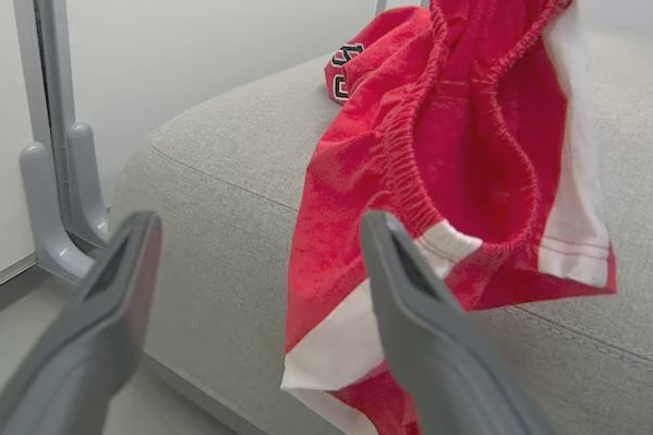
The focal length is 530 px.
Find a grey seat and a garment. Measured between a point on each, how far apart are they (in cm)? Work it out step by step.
Grey seat: at (649, 362), depth ≈ 30.2 cm
Garment: at (455, 147), depth ≈ 25.1 cm
Difference in the image plane ≈ 17.8 cm
Depth difference = 30.2 - 25.1 = 5.1 cm
Distance = √(difference in the image plane² + depth difference²) = √(17.8² + 5.1²) = 18.5 cm
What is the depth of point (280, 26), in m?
1.103
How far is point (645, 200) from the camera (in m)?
0.409
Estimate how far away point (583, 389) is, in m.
0.309
